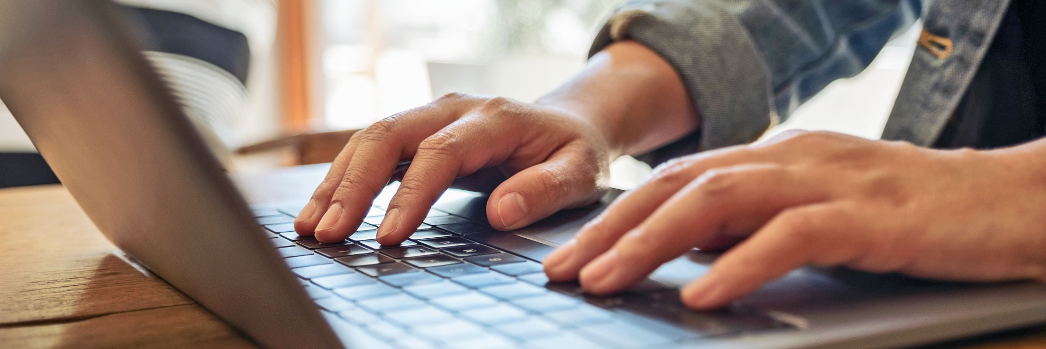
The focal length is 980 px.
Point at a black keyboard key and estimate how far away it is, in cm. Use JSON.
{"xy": [514, 290], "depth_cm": 28.4}
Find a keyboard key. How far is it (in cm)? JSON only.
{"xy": [418, 316], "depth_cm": 26.2}
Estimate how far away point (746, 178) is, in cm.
29.8
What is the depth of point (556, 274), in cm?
29.2
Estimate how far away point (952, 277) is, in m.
0.289
